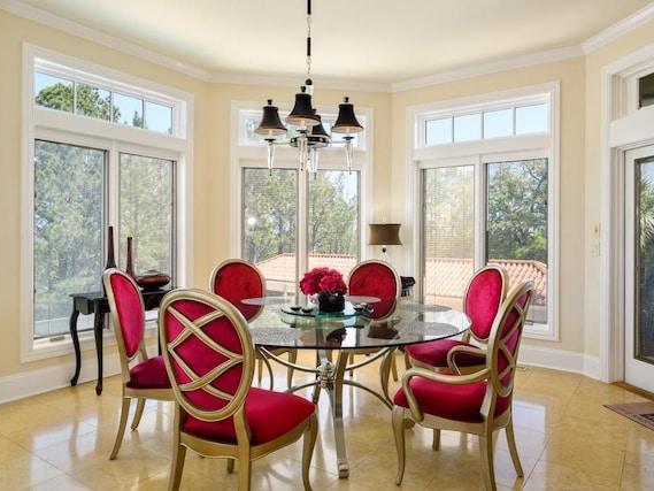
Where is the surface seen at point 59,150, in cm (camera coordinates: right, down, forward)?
(-225, -80, 407)

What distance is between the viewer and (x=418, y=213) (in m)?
5.31

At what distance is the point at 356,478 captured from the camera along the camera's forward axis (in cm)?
250

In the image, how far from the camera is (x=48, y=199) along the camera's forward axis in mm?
4033

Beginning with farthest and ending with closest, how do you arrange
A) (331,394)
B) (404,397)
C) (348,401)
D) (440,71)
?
(440,71)
(348,401)
(331,394)
(404,397)

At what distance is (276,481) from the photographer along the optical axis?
8.14ft

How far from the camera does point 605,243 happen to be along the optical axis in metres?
4.04

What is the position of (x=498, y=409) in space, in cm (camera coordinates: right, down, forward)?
(83, 80, 227)

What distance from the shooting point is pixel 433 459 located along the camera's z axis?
107 inches

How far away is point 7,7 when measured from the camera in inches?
142

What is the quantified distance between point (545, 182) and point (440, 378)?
3114 mm

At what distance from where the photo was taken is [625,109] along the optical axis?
3974 millimetres

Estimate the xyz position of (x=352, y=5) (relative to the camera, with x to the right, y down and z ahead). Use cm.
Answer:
(19, -181, 357)

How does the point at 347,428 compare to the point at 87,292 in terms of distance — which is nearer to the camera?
the point at 347,428

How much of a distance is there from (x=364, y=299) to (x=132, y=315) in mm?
1656

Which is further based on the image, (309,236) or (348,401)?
(309,236)

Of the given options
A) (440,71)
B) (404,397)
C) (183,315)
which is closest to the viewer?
(183,315)

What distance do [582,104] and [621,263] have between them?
1.51 m

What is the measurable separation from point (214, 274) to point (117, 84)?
2.06 m

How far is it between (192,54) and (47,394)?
3.25m

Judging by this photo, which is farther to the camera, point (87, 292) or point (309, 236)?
point (309, 236)

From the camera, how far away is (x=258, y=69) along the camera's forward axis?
4.98 m

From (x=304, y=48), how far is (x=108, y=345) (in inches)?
128
